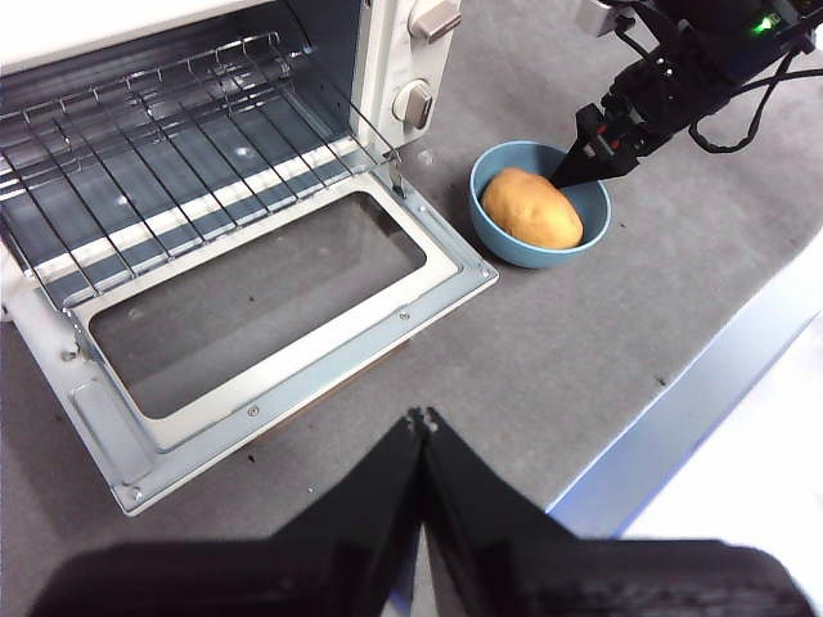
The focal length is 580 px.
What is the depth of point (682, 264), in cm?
54.5
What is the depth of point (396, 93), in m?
0.460
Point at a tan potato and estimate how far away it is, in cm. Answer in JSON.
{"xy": [521, 199], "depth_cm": 47.4}
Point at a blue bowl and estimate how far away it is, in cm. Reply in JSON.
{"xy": [535, 157], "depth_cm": 51.9}
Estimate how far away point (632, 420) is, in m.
0.450
